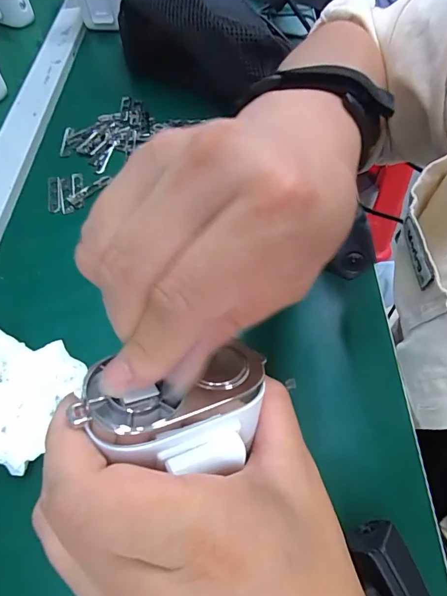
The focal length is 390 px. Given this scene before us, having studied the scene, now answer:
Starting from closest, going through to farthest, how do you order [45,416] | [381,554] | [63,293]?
[381,554] → [45,416] → [63,293]

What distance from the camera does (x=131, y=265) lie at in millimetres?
112

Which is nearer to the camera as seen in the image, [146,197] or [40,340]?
[146,197]

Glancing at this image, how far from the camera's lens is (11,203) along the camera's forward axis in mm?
337

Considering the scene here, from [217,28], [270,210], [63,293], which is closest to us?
[270,210]

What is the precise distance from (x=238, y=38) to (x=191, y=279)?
320mm

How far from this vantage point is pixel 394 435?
0.24 metres

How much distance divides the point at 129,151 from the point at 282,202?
0.31 m

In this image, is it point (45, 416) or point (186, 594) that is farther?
point (45, 416)

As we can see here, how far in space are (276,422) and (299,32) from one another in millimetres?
488

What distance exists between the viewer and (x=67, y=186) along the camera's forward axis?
13.57 inches

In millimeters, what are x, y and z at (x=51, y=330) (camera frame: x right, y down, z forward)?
(-119, 22, 266)

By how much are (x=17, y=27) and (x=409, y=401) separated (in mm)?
643

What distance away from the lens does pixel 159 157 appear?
118 mm

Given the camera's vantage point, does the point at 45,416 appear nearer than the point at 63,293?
Yes

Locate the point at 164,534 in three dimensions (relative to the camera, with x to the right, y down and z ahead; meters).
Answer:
(-0.016, 0.062, 0.104)

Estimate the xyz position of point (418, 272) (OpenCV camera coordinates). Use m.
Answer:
(0.108, -0.014, 0.225)

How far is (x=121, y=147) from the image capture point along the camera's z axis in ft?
1.22

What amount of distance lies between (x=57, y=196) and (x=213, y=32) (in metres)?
0.20

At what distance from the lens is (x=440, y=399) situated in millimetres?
217

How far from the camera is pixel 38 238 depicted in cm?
31.7

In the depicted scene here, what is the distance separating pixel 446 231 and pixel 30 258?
29.9cm

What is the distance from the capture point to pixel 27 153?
1.211ft
